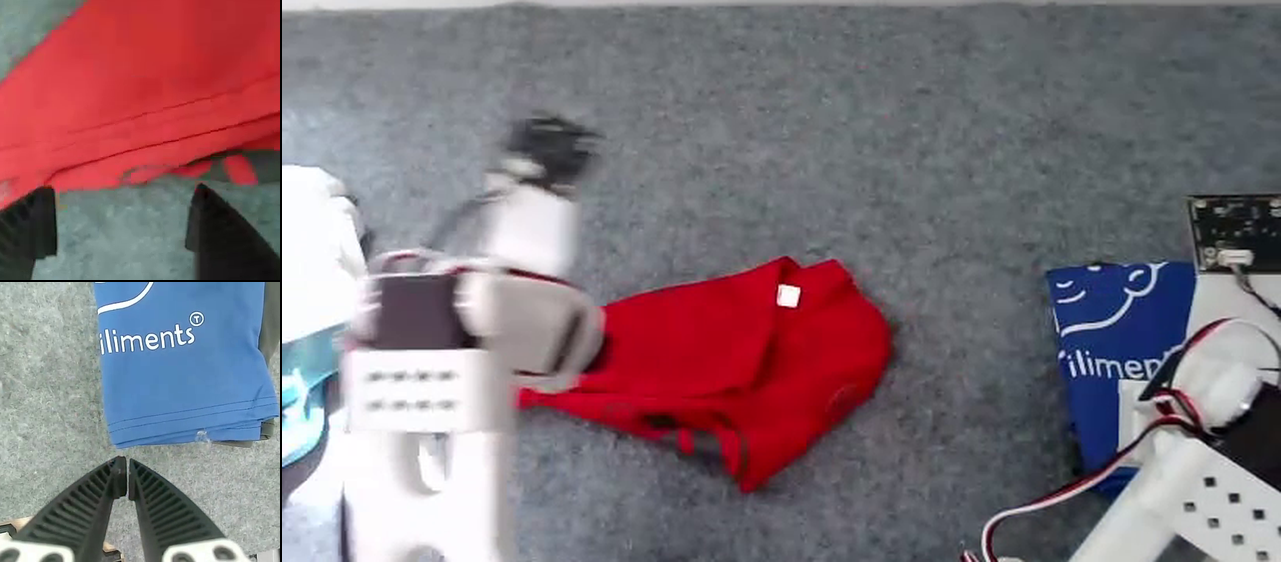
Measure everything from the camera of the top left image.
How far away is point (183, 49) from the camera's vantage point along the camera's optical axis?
21.5 cm

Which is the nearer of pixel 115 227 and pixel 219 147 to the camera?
pixel 219 147

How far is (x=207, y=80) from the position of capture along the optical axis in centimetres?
21.7

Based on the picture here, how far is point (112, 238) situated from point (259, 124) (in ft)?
0.331

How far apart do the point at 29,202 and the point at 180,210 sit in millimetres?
139

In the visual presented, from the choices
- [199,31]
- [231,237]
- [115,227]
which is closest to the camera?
[231,237]

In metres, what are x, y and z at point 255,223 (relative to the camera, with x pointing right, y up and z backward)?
(0.061, -0.045, -0.252)

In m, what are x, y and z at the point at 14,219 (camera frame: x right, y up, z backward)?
(-0.033, -0.021, -0.115)

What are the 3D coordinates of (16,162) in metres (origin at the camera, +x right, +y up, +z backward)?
(-0.065, -0.012, -0.231)

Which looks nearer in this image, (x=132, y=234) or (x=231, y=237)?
(x=231, y=237)

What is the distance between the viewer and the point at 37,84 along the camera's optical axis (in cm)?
22.7

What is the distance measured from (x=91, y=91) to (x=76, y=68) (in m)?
0.014

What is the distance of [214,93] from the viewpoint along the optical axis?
21.7cm

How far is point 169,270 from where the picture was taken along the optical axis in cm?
25.5

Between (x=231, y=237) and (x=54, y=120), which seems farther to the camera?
(x=54, y=120)

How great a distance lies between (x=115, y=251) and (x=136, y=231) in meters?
0.016

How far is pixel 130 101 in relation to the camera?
0.221m

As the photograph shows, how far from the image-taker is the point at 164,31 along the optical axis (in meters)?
0.215

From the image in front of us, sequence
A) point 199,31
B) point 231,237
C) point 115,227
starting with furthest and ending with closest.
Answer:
point 115,227
point 199,31
point 231,237

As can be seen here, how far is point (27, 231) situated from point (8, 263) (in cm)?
1.4

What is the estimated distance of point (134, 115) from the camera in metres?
0.221

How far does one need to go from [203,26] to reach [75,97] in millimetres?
70

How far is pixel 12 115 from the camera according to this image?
0.230 meters
